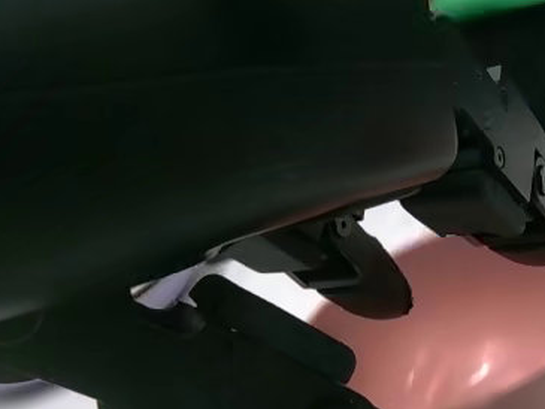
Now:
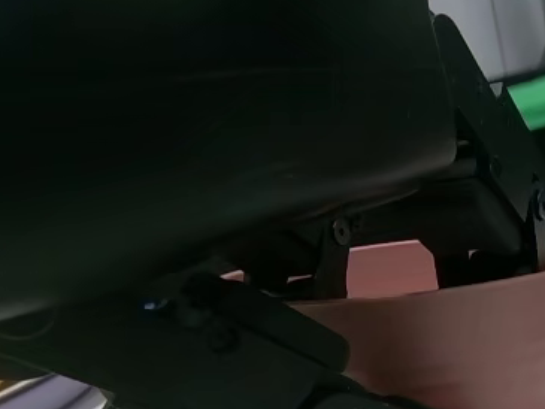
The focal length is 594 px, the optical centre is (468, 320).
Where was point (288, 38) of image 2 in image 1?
on the gripper
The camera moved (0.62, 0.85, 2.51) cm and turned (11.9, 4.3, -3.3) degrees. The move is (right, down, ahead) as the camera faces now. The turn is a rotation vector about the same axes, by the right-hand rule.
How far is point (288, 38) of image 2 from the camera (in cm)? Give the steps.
Match in image 1: it moves with the camera, so can't triangulate
Depth by eye ≈ 6.5 cm
